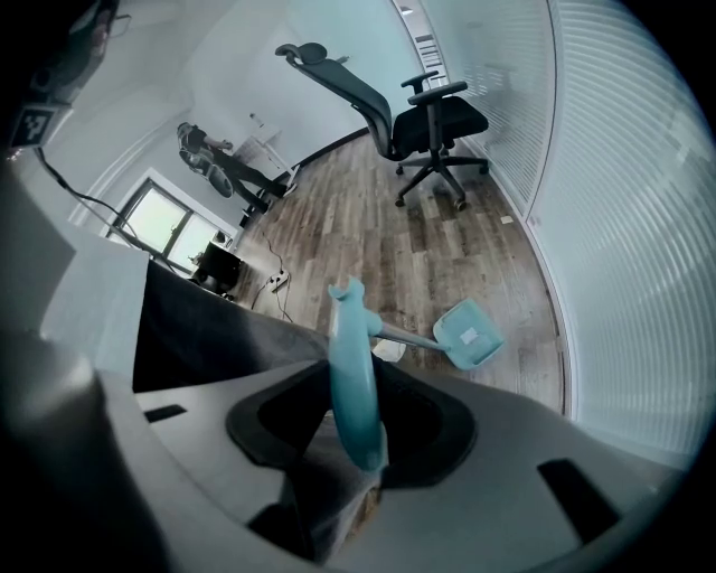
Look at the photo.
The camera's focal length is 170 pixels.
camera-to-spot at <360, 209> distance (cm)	128.9
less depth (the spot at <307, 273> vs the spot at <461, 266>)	spot at <461, 266>
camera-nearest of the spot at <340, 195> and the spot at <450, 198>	spot at <450, 198>
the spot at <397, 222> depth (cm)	106.1
